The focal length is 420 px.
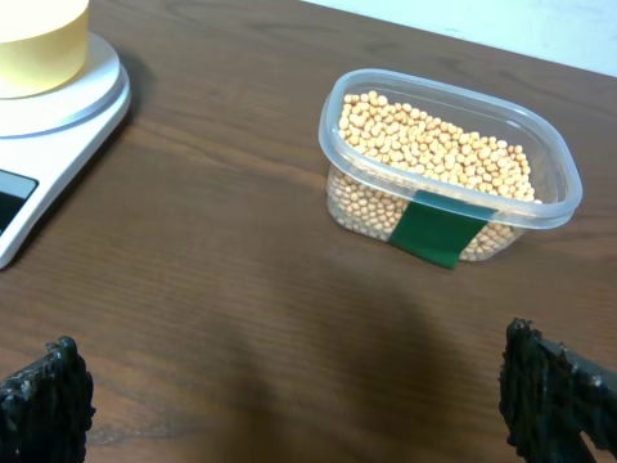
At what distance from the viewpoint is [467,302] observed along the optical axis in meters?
0.275

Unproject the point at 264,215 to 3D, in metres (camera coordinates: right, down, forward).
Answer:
(-0.031, -0.011, 0.290)

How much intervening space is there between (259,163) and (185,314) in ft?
0.453

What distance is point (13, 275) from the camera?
0.225 meters

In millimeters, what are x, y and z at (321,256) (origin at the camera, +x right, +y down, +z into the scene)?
(8, 17, 277)

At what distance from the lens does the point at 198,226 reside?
27.2cm

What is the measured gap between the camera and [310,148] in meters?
0.347

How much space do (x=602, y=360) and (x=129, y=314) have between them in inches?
11.25

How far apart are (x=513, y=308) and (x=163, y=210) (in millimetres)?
240

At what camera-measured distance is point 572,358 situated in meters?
0.080

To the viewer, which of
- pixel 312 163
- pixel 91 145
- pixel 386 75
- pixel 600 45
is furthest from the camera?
pixel 600 45

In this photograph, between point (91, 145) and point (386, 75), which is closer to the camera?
point (91, 145)

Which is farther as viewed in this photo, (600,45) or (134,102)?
(600,45)

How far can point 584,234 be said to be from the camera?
0.342m

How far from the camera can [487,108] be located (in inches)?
12.05

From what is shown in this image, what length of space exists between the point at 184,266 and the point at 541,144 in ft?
0.829

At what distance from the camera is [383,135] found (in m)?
0.278

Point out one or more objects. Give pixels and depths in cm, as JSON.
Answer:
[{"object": "green label", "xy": [437, 234], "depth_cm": 26.8}, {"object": "beans", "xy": [437, 143], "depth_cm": 29.4}]
